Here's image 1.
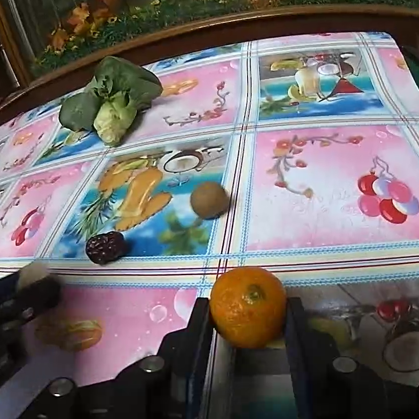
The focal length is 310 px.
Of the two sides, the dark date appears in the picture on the left.
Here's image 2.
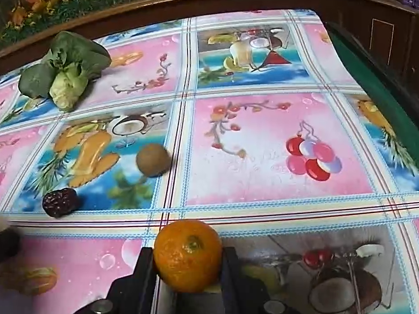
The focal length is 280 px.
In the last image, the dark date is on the left.
